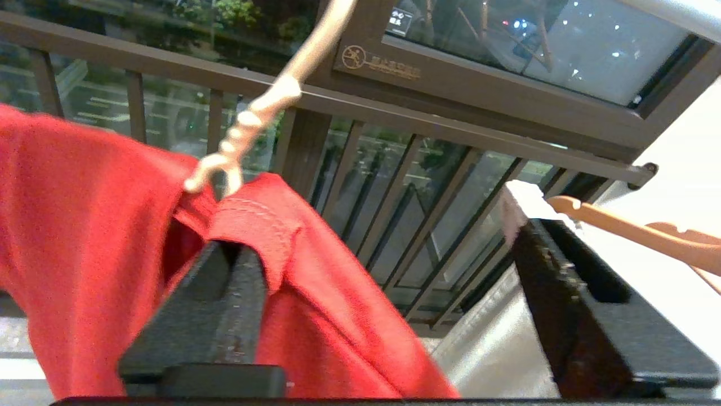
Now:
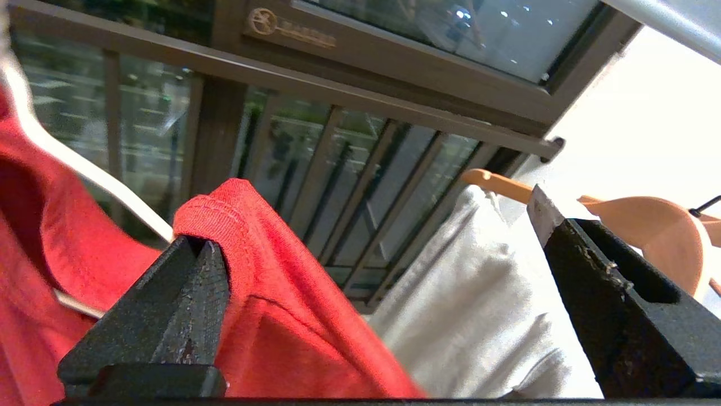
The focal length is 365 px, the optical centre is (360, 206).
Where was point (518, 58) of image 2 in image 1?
[603, 80]
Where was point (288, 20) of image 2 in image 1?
[376, 54]
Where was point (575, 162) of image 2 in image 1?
[669, 189]
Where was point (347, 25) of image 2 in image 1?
[432, 57]
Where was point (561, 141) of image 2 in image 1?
[653, 166]
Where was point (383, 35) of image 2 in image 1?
[467, 65]
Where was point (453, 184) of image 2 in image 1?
hidden
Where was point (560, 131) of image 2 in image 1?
[649, 156]
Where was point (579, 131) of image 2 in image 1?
[674, 156]
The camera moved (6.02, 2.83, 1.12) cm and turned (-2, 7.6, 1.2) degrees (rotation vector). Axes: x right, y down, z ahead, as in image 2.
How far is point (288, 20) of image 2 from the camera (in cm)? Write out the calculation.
In image 1: (376, 54)
Lens distortion: small
Corrected for the turn = (376, 54) rotated by (2, -7.6, -1.2) degrees = (324, 38)
Disparity in x = 324 - 288 = 36 px
Pixels from centre = 324 - 360 = -36 px
Depth = (focal length · move right - pixels from centre · move ahead) / disparity = (365 · 6.02 - (-36) · 1.12) / 36 = (2197.3 - (-40.32)) / 36 = 2237.62 / 36 = 62.2 cm
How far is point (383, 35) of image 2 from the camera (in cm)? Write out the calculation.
In image 1: (467, 65)
Lens distortion: small
Corrected for the turn = (467, 65) rotated by (2, -7.6, -1.2) degrees = (414, 53)
Disparity in x = 414 - 383 = 31 px
Pixels from centre = 414 - 360 = 54 px
Depth = (focal length · move right - pixels from centre · move ahead) / disparity = (365 · 6.02 - 54 · 1.12) / 31 = (2197.3 - 60.48) / 31 = 2136.82 / 31 = 68.9 cm
